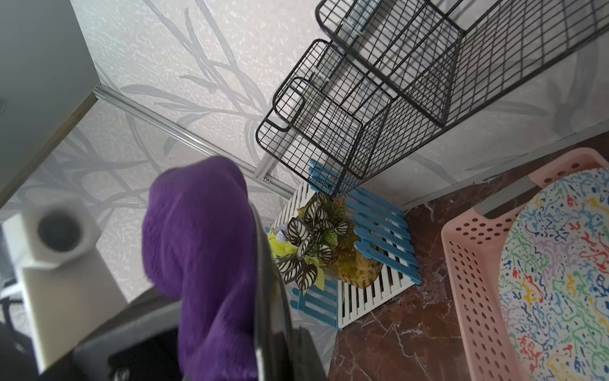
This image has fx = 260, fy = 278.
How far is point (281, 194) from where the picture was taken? 0.89 metres.
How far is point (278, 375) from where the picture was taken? 0.07 metres.
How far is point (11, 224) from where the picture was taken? 0.12 metres.
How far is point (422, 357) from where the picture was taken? 0.50 metres.
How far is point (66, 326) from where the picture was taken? 0.13 metres.
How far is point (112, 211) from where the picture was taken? 0.68 metres.
